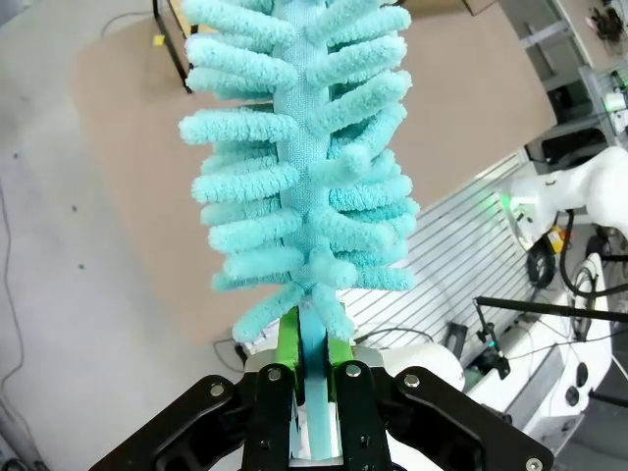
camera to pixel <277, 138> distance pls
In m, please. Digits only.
0.102
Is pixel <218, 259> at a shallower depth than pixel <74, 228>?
Yes
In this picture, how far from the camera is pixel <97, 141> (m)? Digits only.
0.521
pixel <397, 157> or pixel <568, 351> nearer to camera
pixel <397, 157>
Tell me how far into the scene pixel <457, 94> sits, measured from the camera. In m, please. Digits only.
0.775
